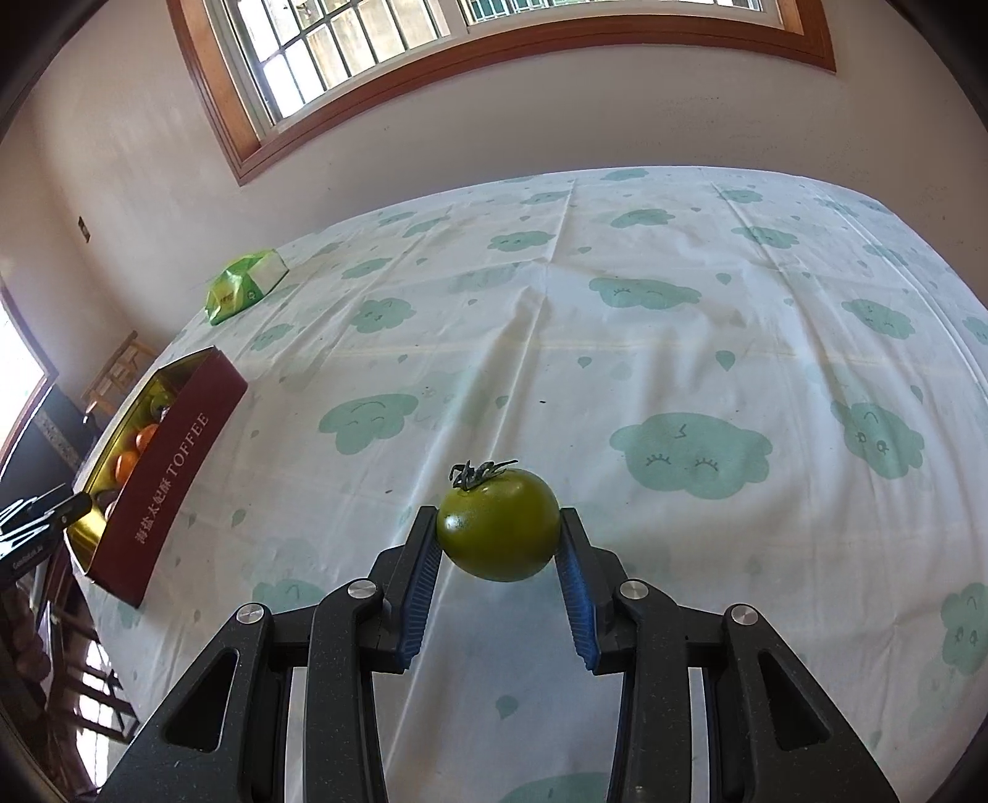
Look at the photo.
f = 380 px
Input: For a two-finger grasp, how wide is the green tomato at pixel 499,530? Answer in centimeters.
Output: Around 3.5 cm
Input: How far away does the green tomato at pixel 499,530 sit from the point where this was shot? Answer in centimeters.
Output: Around 9.9 cm
